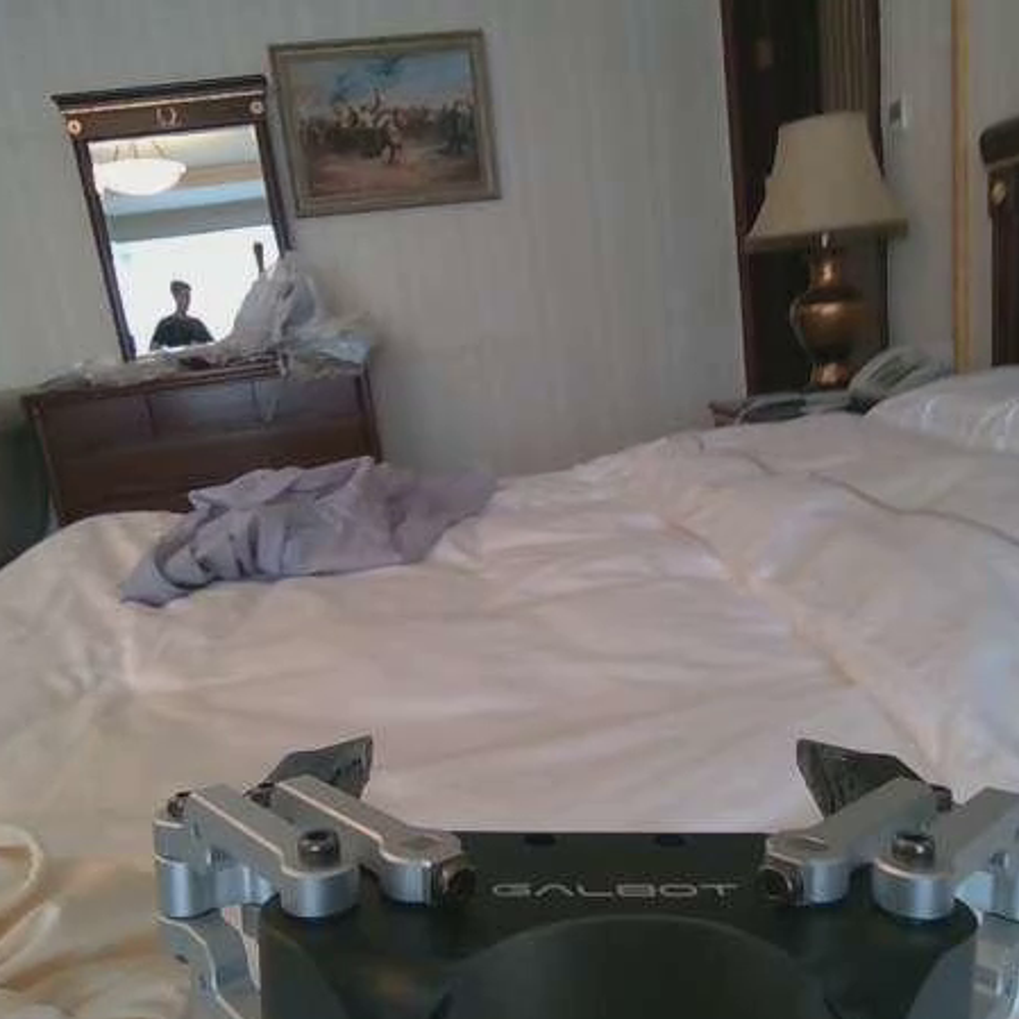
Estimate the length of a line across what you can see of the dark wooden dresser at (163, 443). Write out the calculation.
True size ≈ 112.3 cm
Opposite edges: (46, 458), (372, 417)
Size in pixels = sqrt((372 - 46)^2 + (458 - 417)^2) = 329 px
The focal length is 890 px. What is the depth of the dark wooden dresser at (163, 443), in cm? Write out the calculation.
Depth = focal length * true size / size in pixels = 890 * 112.3 / 329 = 303.8 cm
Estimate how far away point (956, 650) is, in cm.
60.0
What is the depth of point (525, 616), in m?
0.90
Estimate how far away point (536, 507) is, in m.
1.53
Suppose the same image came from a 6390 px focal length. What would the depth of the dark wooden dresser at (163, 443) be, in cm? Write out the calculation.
Depth = focal length * true size / size in pixels = 6390 * 112.3 / 329 = 2181.1 cm
